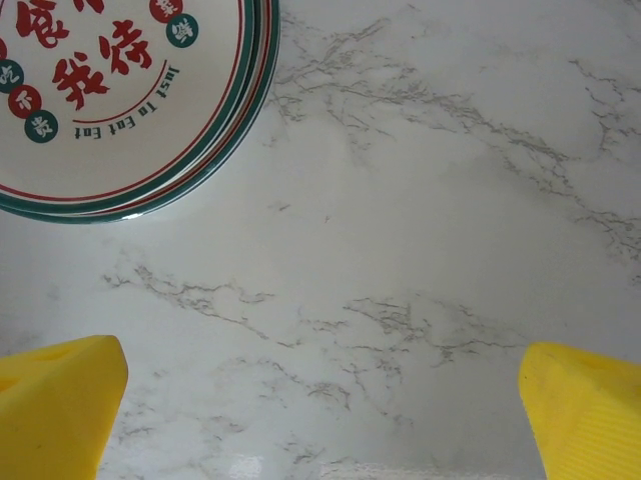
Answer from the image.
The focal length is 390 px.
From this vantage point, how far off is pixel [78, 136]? 0.194 metres
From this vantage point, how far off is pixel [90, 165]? 0.193 metres
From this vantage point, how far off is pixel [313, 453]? 0.227 metres
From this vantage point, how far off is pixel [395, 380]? 0.224 metres
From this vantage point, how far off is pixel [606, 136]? 0.216 metres
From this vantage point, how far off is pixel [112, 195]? 0.188 metres
